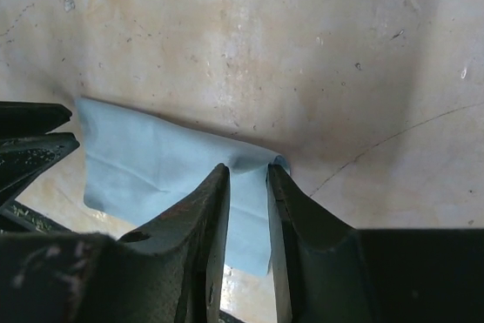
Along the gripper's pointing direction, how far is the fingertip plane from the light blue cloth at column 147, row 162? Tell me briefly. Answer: Approximately 2.7 cm.
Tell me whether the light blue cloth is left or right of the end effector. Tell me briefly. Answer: left
